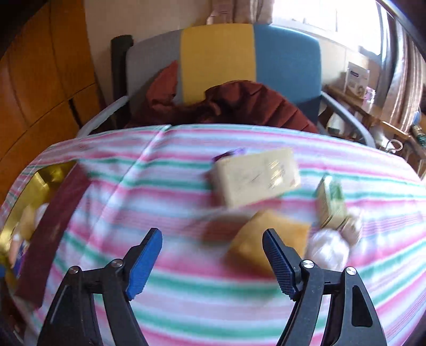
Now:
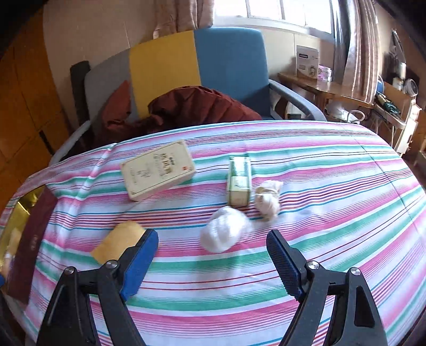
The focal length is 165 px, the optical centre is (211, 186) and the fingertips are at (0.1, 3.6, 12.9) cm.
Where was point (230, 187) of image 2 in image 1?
[332, 211]
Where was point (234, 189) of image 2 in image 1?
[335, 214]
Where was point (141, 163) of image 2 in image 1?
[248, 166]
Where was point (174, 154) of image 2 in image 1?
[284, 164]
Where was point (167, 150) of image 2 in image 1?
[276, 157]
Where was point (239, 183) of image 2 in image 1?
[338, 207]
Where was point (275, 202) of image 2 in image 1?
[360, 231]
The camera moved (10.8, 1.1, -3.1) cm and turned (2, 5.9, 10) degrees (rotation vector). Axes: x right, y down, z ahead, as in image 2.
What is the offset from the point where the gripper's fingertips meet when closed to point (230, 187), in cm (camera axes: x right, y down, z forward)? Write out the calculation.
Match in image 1: (332, 211)
Lens distortion: too large to triangulate
Depth by eye ~ 20.1 cm
Right of the camera = (x - centre x) * depth / focal length = (230 - 211) * 20.1 / 165 = 2.3 cm
Down from the camera = (y - centre y) * depth / focal length = (187 - 186) * 20.1 / 165 = 0.1 cm
Offset = (right, down, depth) - fingertips = (2.3, 0.1, 20.1) - (0.1, 3.6, 12.9) = (2.2, -3.5, 7.2) cm
Between the fingers? no
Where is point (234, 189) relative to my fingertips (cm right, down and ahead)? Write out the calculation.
Match in image 1: (335, 214)
Lens distortion: too large to triangulate
Depth by eye ~ 19.7 cm
Right of the camera = (x - centre x) * depth / focal length = (234 - 211) * 19.7 / 165 = 2.7 cm
Down from the camera = (y - centre y) * depth / focal length = (189 - 186) * 19.7 / 165 = 0.4 cm
Offset = (right, down, depth) - fingertips = (2.7, 0.4, 19.7) - (0.1, 3.6, 12.9) = (2.6, -3.2, 6.8) cm
Between the fingers? no
